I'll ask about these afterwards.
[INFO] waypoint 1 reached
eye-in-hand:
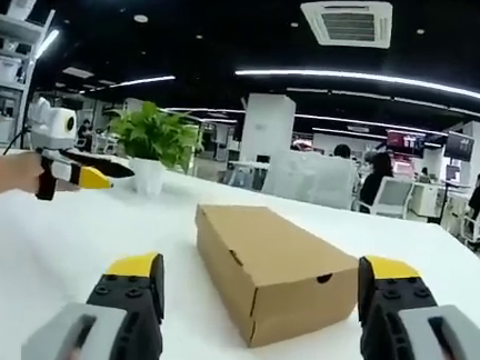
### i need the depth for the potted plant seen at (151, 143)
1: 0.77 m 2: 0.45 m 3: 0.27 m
1

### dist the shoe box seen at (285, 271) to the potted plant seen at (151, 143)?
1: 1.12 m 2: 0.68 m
2

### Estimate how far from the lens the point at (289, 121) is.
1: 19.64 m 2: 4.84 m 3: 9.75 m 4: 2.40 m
2

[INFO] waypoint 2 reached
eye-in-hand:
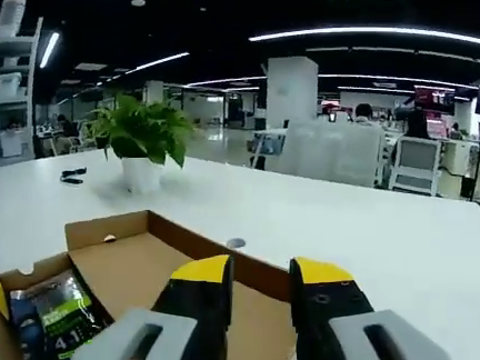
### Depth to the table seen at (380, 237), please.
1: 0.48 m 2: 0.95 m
1

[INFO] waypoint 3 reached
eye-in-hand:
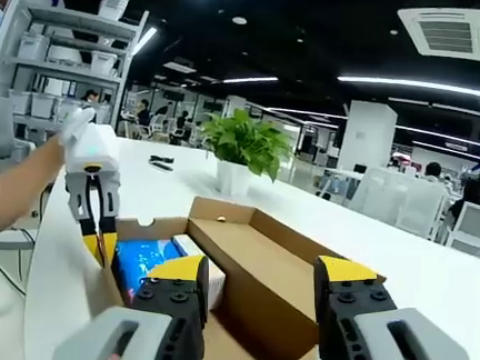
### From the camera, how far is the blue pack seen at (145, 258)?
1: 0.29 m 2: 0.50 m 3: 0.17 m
1

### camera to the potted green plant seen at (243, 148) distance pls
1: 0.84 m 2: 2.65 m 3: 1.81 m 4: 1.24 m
1

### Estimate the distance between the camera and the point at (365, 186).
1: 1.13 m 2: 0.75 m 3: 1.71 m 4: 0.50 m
1

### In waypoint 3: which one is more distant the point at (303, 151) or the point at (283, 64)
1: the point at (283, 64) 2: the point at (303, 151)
2

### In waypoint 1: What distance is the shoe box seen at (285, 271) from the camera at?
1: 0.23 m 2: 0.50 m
1

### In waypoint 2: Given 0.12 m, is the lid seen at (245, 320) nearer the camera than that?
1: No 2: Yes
1

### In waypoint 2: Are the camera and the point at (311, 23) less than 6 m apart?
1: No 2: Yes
2

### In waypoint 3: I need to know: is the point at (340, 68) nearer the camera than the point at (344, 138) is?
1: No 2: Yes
2

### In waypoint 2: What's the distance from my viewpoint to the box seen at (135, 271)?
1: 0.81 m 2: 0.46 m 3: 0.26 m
3

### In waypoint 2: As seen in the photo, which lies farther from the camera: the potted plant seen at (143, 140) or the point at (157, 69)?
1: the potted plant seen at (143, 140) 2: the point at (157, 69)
2

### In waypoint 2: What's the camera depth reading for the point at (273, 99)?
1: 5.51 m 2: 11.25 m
1

